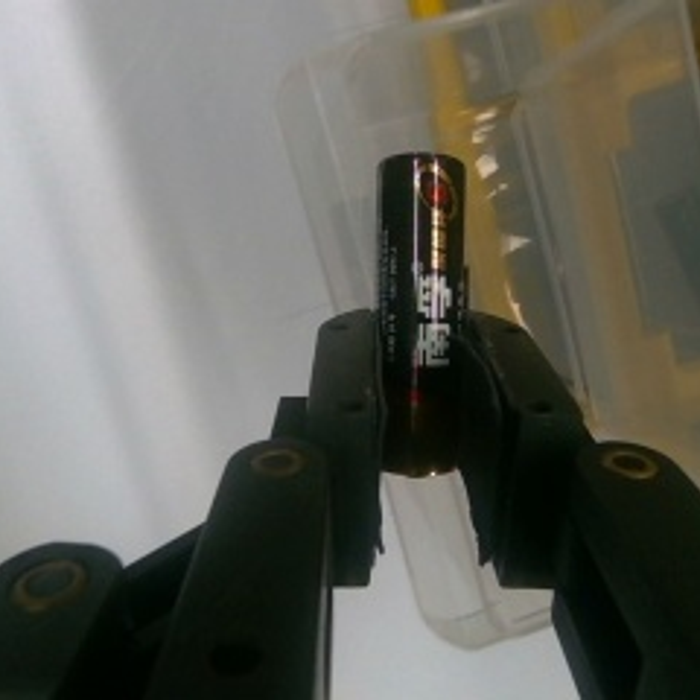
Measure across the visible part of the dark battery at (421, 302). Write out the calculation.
Physical size ≈ 4.4 cm
Opposite edges: (421, 153), (421, 473)
Size in pixels = 473 − 153 = 320 px
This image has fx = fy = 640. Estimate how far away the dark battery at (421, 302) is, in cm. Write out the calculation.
Distance from the camera = focal length × physical size ÷ size in pixels = 640 × 4.4 ÷ 320 = 8.8 cm
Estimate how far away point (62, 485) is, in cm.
29.7
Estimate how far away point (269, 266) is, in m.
0.303
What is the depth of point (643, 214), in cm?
19.4
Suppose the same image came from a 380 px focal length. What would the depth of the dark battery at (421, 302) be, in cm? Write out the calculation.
Distance from the camera = focal length × physical size ÷ size in pixels = 380 × 4.4 ÷ 320 = 5.2 cm
